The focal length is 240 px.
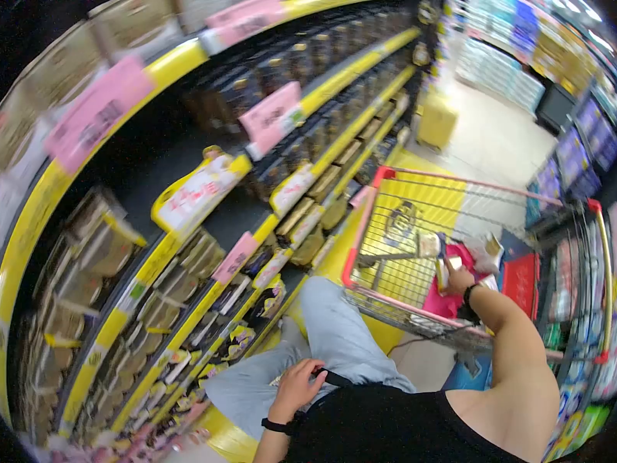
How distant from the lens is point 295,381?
427 millimetres

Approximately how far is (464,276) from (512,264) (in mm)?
237

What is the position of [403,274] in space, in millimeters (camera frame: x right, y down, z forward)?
(323, 149, 757)

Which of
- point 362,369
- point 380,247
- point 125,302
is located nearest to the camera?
point 125,302

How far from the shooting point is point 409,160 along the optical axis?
144.6 cm

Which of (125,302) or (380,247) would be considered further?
(380,247)

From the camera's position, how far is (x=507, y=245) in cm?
105.4

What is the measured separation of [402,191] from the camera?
1.41m

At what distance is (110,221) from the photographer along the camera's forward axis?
0.26 meters

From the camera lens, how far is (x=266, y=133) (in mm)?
450

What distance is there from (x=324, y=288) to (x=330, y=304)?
0.183 feet

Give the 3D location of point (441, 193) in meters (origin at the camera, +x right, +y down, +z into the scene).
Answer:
(0.926, -0.253, 1.442)

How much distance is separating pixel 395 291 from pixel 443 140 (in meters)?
1.23

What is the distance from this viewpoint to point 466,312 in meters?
0.51

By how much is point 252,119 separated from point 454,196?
159.3 cm

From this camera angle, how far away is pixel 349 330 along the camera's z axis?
23.00 inches

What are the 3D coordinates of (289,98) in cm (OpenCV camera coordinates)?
(-4.1, -28.2, 44.5)

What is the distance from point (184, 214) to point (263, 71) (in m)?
0.31

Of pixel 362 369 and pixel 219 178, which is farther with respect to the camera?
pixel 362 369

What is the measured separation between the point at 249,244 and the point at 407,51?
1.10 m

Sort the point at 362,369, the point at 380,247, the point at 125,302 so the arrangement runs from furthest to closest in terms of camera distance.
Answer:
the point at 380,247 > the point at 362,369 > the point at 125,302

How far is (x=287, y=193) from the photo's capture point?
65.1 cm
